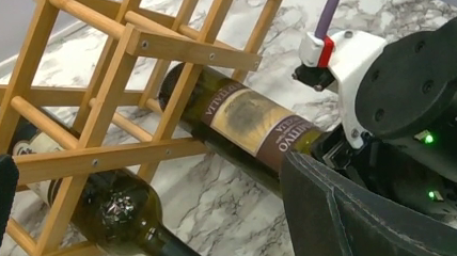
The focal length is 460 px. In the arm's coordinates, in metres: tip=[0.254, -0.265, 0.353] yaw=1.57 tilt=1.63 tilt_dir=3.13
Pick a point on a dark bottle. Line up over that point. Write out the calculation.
Dark bottle: pixel (246, 126)
Spot straight below the gripper: below the picture
Offset right in the picture ≈ 0.058 m
Offset up in the picture ≈ 0.187 m
Picture right, in the arm's axes = (cos(yaw), sin(yaw)) = (cos(1.57), sin(1.57)) = (0.001, 1.000)
Picture up, in the arm's axes = (-sin(yaw), cos(yaw)) = (-1.000, 0.001)
Move = offset right * picture right + offset up * picture up = 0.058 * (0.001, 1.000) + 0.187 * (-1.000, 0.001) = (-0.187, 0.058) m
Goal = tip + move = (0.254, -0.265) + (-0.187, 0.058) = (0.067, -0.207) m
Length of the move = sqrt((-0.187)^2 + 0.058^2) = 0.196 m
Already lined up (within 0.02 m)? 0.196 >= 0.02, so no
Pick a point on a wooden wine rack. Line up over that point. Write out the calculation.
Wooden wine rack: pixel (151, 34)
Spot straight below the gripper: below the picture
Offset right in the picture ≈ -0.015 m
Offset up in the picture ≈ 0.193 m
Picture right, in the arm's axes = (cos(yaw), sin(yaw)) = (cos(1.57), sin(1.57)) = (0.001, 1.000)
Picture up, in the arm's axes = (-sin(yaw), cos(yaw)) = (-1.000, 0.001)
Move = offset right * picture right + offset up * picture up = -0.015 * (0.001, 1.000) + 0.193 * (-1.000, 0.001) = (-0.193, -0.015) m
Goal = tip + move = (0.254, -0.265) + (-0.193, -0.015) = (0.061, -0.280) m
Length of the move = sqrt((-0.193)^2 + (-0.015)^2) = 0.194 m
Already lined up (within 0.02 m)? 0.194 >= 0.02, so no
